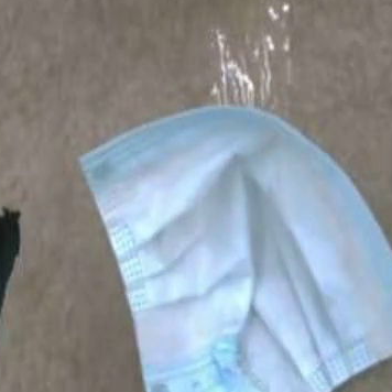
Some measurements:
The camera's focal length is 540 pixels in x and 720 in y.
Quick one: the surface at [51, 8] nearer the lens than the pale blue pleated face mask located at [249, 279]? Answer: No
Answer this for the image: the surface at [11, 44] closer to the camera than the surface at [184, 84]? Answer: No
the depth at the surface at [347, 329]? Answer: Approximately 21.2 centimetres
